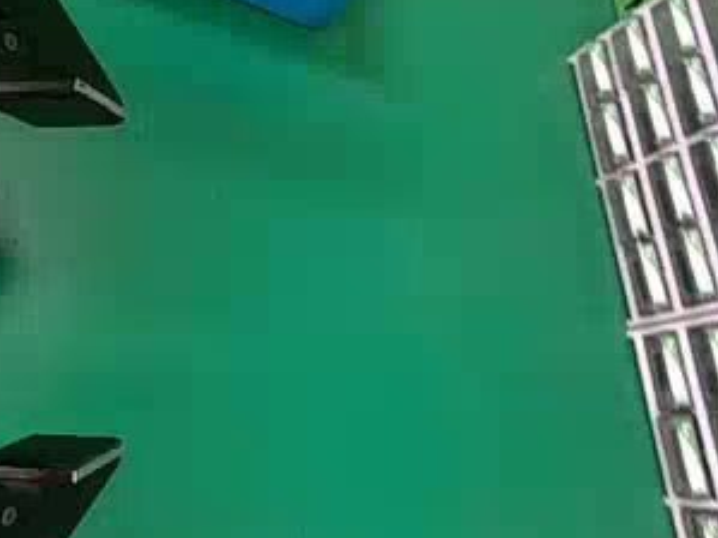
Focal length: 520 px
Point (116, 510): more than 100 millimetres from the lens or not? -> yes
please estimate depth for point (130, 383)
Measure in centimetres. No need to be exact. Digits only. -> 26
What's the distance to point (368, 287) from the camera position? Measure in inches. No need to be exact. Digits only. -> 14
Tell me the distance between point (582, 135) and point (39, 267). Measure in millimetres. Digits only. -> 554
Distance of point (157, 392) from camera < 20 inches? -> yes
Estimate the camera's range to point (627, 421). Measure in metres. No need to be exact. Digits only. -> 0.49
